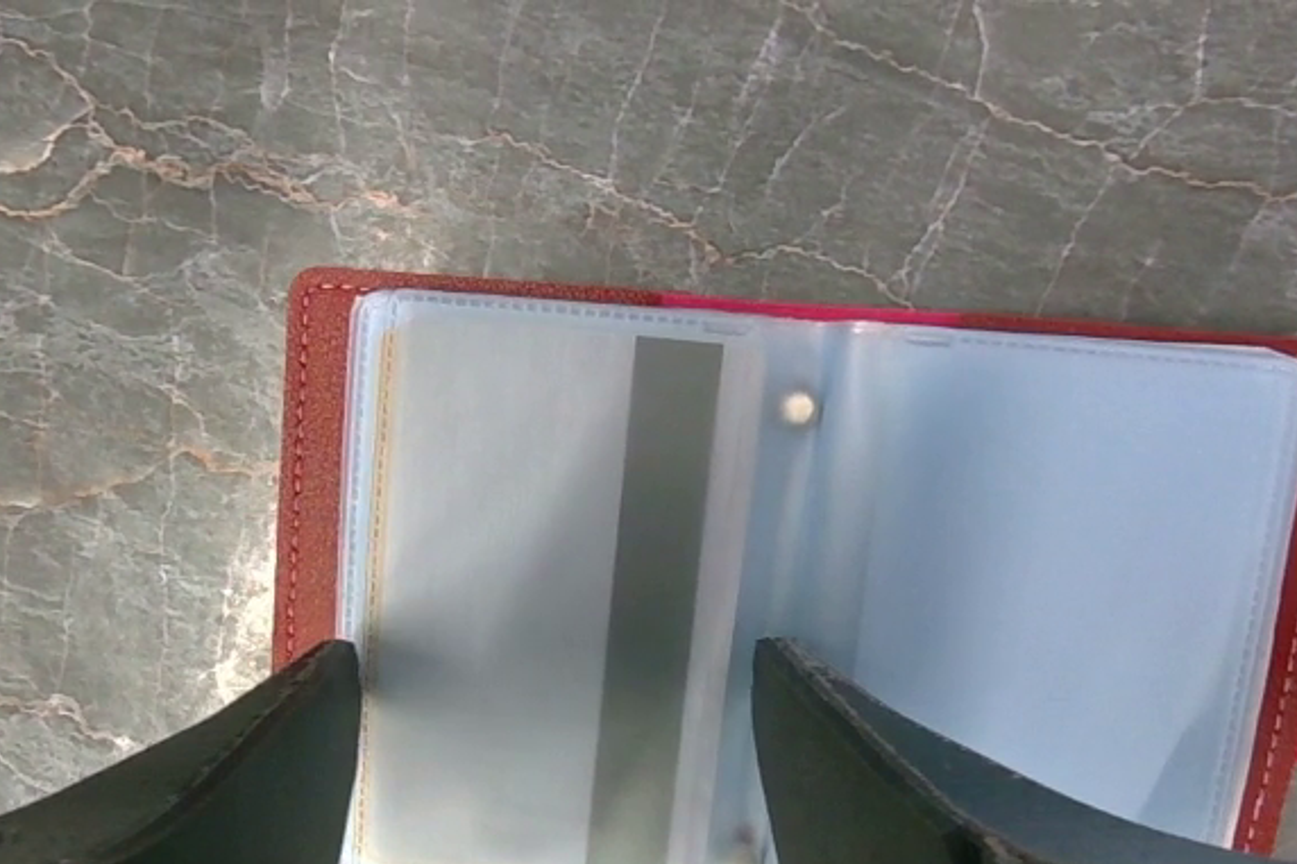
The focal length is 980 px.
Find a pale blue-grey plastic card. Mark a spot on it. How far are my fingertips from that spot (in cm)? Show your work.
Where the fingertips would meet: pixel (556, 660), depth: about 14.9 cm
Pale blue-grey plastic card: pixel (515, 590), depth: about 15.3 cm
Ahead = object depth - fingertip depth = 15.3 - 14.9 = 0.4 cm
Right of the fingertips: about -0.6 cm
Down from the fingertips: about -1.0 cm
Straight-line distance = sqrt(ahead^2 + right^2 + down^2) = sqrt(0.4^2 + (-0.6)^2 + (-1.0)^2) = 1.2 cm
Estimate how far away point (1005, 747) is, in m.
0.148
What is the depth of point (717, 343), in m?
0.145
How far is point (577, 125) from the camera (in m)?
0.149
